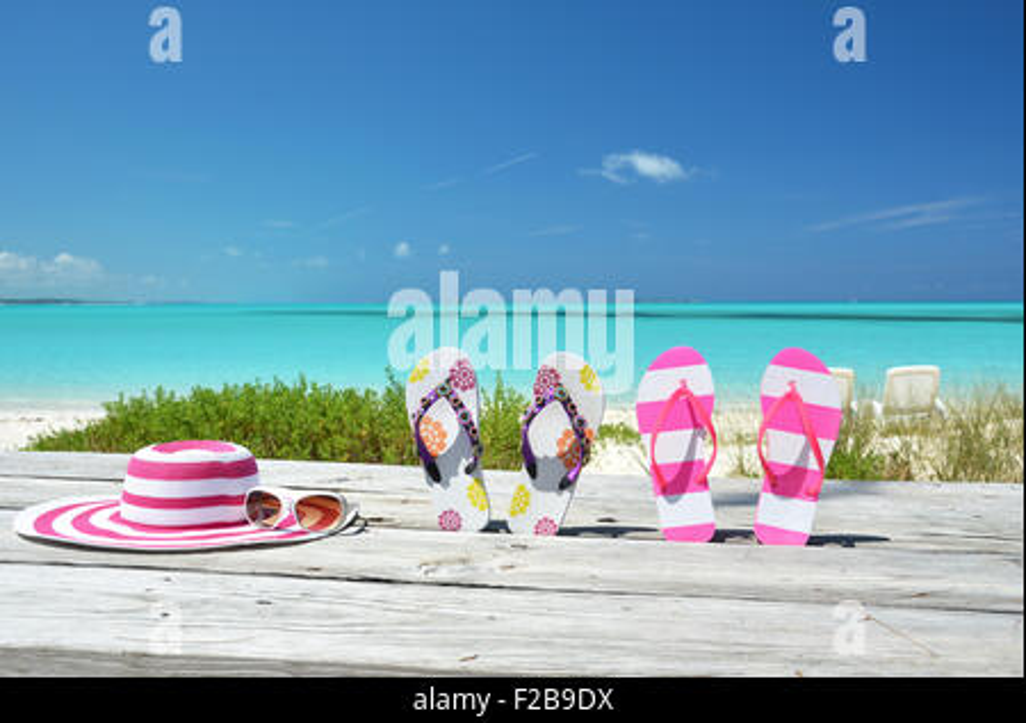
### Length of the hat brim, in inches? Digits only.
16.0

### I'm curious how long the flip flop with floral print @ (450, 439) is. Use inches. Digits only.
9.6

### The pink striped flip flop @ (794, 443) vs the sunglasses: which is larger in real life?
pink striped flip flop

### I need to know which is larger in reality, the hat crown or the pink striped hat.
pink striped hat

### Could you tell me the width of the flip flop with floral print @ (450, 439), in inches? Digits only.
3.4

### Width across the pink striped flip flop @ (794, 443), please. Use inches. Digits only.
3.7

### Estimate the distance that separates the pink striped hat @ (165, 505) and the pink striped flip flop @ (794, 443). Use inches. Digits only.
31.8

### Distance from the hat crown @ (188, 484) to the flip flop with floral print @ (450, 439), in inches? Digits only.
13.3

